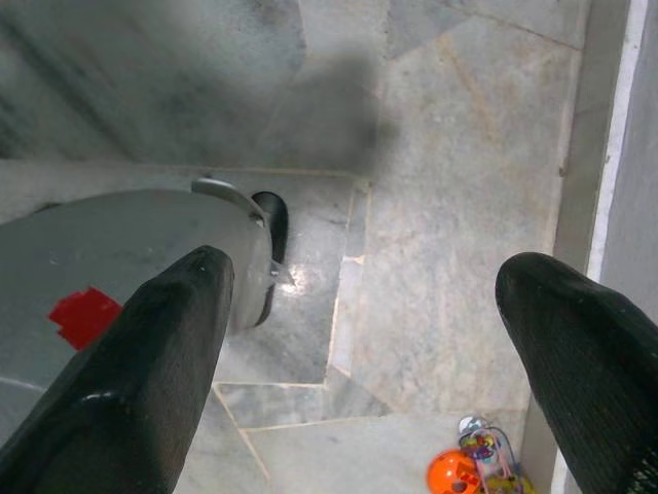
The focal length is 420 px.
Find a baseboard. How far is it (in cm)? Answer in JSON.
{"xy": [606, 153], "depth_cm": 54.8}
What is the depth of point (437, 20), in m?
0.598
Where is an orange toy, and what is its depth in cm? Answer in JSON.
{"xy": [452, 471], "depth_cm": 66.0}
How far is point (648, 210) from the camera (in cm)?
48.8
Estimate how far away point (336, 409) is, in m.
0.657
